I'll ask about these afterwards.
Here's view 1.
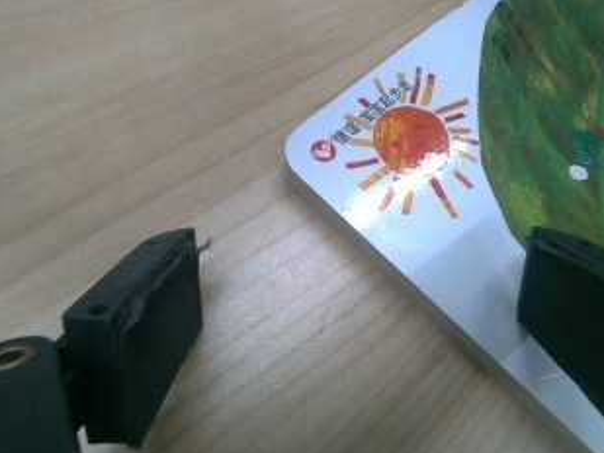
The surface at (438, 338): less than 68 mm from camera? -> Nope.
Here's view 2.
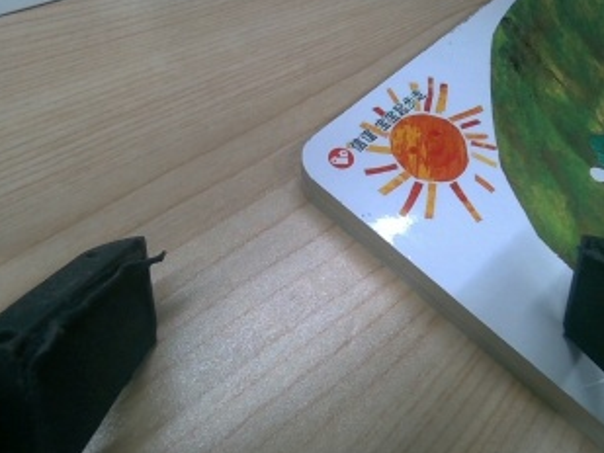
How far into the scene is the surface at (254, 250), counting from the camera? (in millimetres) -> ~111 mm.
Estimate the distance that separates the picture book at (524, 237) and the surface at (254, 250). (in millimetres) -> ~69 mm.
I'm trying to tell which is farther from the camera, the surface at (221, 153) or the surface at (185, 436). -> The surface at (221, 153).
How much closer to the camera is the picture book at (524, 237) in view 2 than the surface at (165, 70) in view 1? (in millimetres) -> 29 mm.
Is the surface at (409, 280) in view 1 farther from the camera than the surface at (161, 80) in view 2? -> Nope.
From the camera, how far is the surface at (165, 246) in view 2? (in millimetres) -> ~109 mm.
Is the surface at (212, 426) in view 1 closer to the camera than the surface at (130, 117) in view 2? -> Yep.
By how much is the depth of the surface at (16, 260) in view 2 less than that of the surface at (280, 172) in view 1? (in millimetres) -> 21 mm.
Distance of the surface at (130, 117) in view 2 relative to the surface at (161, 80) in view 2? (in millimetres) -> ~17 mm.
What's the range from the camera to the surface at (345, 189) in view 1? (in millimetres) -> ~112 mm.
